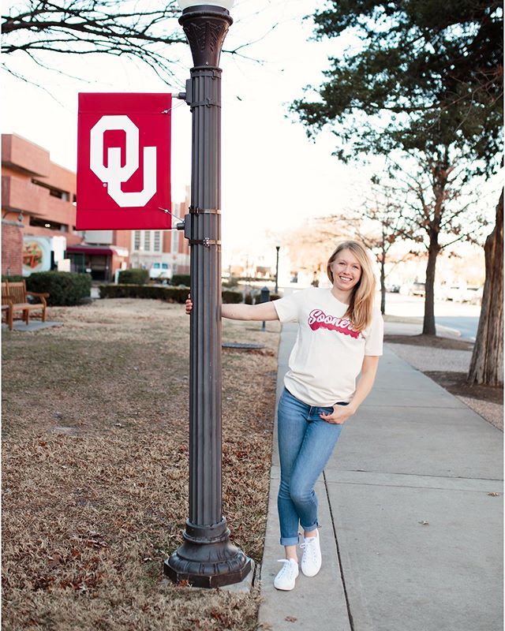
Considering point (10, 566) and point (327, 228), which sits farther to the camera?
point (327, 228)

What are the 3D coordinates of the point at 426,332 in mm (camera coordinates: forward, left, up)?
(19797, -5024, -490)

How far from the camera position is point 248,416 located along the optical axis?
25.6ft

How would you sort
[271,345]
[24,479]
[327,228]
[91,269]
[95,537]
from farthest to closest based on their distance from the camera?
[91,269]
[327,228]
[271,345]
[24,479]
[95,537]

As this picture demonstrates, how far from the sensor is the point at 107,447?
6.08 metres

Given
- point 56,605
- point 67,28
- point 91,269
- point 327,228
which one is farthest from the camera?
point 91,269

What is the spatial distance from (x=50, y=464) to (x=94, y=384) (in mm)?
3692

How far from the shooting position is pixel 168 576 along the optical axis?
11.6 ft

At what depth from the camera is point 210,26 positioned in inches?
133

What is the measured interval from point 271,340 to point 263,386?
672cm

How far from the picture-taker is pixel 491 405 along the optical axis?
912 centimetres

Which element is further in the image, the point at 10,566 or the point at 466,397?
the point at 466,397

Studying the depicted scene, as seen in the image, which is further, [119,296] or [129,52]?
[119,296]

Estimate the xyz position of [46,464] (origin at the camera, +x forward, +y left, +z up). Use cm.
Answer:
(546, 164, -119)

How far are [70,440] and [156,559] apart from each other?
2693 millimetres

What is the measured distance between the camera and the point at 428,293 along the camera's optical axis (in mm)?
19969

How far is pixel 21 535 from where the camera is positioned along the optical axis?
4035 millimetres

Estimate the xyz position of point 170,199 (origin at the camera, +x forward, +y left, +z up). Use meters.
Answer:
(3.47, 0.41, 0.59)

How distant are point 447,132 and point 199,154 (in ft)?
25.3

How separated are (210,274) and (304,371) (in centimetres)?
68

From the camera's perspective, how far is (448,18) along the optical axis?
9.95 m

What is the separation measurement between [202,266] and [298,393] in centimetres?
81

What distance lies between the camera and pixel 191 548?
3.53 meters
